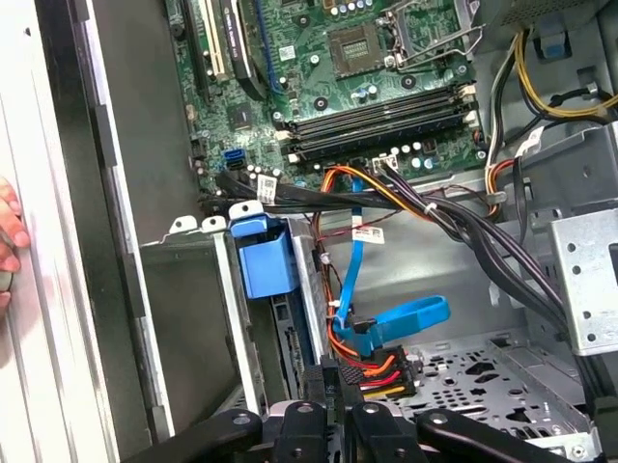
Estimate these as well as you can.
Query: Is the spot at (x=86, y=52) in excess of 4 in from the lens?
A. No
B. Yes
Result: B. Yes
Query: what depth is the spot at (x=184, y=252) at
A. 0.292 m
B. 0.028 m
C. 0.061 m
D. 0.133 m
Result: A. 0.292 m
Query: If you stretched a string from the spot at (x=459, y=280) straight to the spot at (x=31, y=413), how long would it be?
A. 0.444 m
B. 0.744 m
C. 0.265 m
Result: A. 0.444 m
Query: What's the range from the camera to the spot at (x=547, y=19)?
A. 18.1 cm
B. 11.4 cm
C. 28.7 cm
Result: C. 28.7 cm
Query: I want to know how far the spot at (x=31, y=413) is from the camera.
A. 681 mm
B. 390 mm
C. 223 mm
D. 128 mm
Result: B. 390 mm
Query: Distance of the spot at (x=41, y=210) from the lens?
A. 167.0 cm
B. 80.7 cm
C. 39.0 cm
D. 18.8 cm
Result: C. 39.0 cm
